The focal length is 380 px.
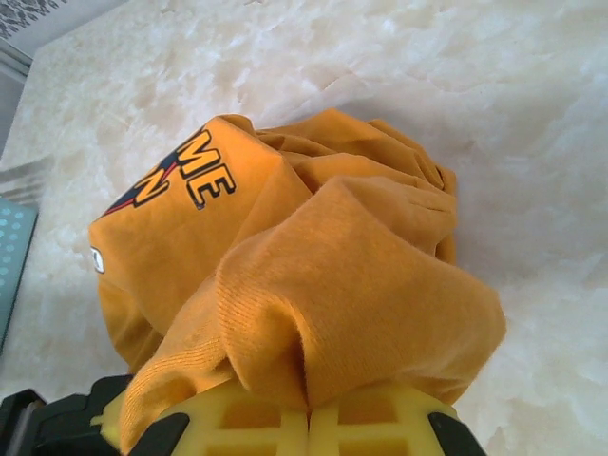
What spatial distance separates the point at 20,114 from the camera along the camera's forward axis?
638mm

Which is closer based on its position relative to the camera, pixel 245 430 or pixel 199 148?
pixel 245 430

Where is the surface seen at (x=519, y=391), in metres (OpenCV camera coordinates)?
(0.121, 0.090, 0.209)

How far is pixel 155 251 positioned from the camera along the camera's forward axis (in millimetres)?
209

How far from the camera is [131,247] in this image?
0.689 feet

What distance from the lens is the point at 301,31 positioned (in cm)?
37.3

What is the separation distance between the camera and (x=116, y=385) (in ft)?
0.508

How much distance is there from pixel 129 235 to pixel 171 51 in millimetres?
355

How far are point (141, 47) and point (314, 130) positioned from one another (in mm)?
382

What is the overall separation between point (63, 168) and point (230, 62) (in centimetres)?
29.2

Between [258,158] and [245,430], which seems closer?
[245,430]

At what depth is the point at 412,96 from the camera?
29.4cm

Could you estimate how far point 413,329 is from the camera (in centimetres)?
8.5

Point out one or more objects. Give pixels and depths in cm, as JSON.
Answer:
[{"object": "t-shirt", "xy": [314, 247], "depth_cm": 8.4}]

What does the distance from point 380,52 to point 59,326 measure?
0.442 meters

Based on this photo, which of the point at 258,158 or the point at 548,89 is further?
the point at 548,89

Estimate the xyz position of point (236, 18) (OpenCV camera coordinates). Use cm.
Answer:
(-7.9, -24.7, 42.9)

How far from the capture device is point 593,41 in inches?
9.58
